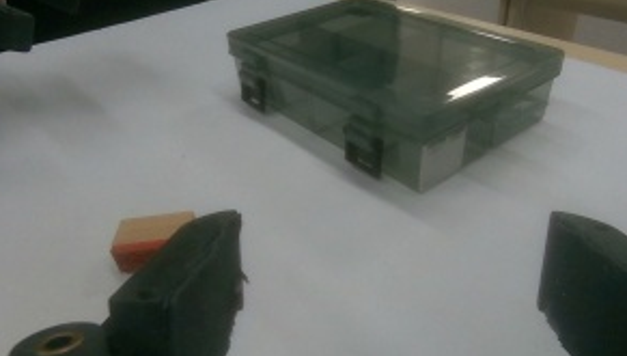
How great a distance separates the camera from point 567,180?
259mm

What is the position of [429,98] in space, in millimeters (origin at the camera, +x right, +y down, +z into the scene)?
(64, -43, 255)

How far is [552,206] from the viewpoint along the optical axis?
0.242m

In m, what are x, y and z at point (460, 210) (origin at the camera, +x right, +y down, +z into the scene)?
(0.079, 0.017, 0.246)

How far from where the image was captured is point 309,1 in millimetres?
592

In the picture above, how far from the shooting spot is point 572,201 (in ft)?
0.801

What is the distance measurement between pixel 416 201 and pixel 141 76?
0.285 meters

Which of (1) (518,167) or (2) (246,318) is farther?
(1) (518,167)

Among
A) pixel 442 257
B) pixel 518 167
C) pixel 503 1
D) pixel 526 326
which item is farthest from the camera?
pixel 503 1

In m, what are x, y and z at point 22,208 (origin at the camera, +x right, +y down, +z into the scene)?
(-0.165, 0.018, 0.278)

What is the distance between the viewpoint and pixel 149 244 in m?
0.219

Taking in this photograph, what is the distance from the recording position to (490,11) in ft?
8.950

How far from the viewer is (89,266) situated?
234mm

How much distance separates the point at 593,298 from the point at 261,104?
288mm

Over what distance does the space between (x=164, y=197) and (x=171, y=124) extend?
90mm

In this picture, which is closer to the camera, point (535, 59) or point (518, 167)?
point (518, 167)

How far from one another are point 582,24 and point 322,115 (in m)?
2.368

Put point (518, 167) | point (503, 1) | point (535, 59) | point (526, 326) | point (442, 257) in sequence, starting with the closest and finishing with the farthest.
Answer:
point (526, 326), point (442, 257), point (518, 167), point (535, 59), point (503, 1)

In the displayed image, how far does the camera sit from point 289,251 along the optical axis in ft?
0.760

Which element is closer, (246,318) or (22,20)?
(246,318)

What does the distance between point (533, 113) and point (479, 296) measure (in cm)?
15.6

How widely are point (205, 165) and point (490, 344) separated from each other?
199mm

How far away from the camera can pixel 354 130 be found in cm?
26.4
